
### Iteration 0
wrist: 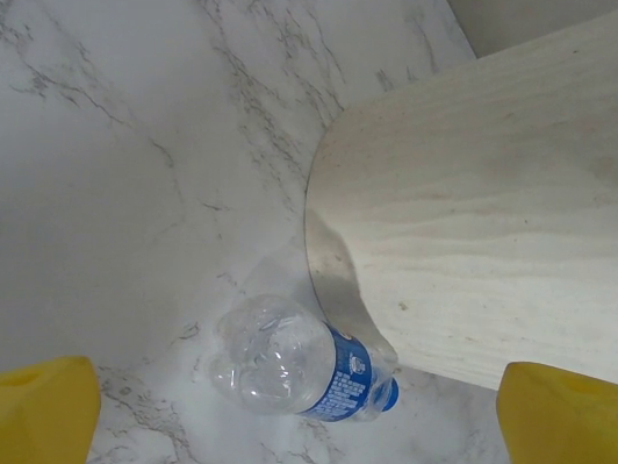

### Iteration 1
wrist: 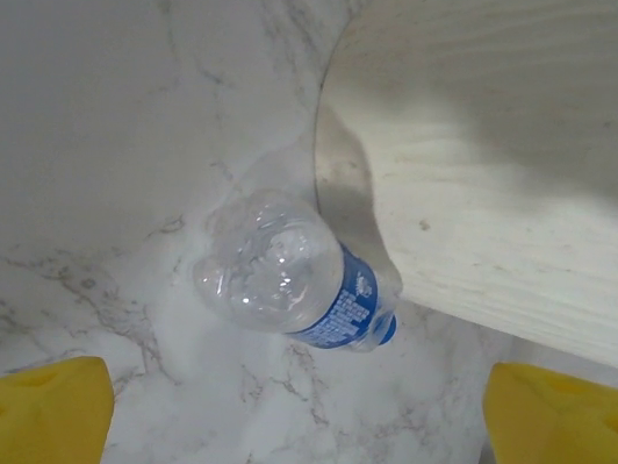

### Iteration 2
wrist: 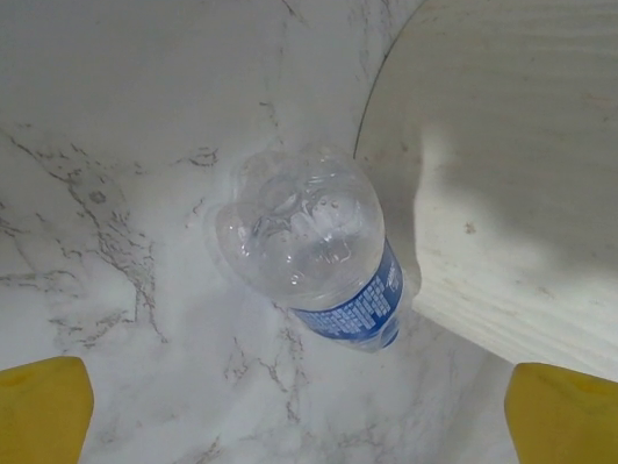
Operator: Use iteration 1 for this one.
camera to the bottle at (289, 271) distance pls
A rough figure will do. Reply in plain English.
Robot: Relative to the camera, the bottle at (289, 271) sits at a depth of 18 cm.
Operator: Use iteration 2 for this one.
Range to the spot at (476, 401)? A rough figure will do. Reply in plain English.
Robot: The camera is separated from the spot at (476, 401) by 72 cm.
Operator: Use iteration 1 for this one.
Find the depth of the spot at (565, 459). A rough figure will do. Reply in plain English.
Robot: The depth at the spot at (565, 459) is 7 cm.
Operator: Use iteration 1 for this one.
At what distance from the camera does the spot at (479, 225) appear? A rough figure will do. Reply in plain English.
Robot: The spot at (479, 225) appears at a camera distance of 22 cm.
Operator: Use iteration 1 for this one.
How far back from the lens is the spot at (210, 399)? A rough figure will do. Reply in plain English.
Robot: Looking through the camera, the spot at (210, 399) is about 24 cm away.
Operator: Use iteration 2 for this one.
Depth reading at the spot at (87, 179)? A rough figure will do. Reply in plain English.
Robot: Along the camera's viewing axis, the spot at (87, 179) is 14 cm out.
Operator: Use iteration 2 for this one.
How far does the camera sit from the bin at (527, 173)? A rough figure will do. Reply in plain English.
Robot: The distance between the camera and the bin at (527, 173) comes out to 19 cm.
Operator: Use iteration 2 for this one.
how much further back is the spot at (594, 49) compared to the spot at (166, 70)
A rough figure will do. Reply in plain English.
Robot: The extra depth of the spot at (594, 49) over the spot at (166, 70) is 4 cm.
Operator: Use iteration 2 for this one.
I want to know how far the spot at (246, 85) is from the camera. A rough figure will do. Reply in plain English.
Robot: The depth at the spot at (246, 85) is 18 cm.
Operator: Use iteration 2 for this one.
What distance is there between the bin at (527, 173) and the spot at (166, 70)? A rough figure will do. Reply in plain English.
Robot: Measured in 3D, the distance from the bin at (527, 173) to the spot at (166, 70) is 15 cm.
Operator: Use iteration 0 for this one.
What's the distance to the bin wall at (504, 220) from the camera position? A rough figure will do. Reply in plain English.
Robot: The depth of the bin wall at (504, 220) is 22 cm.
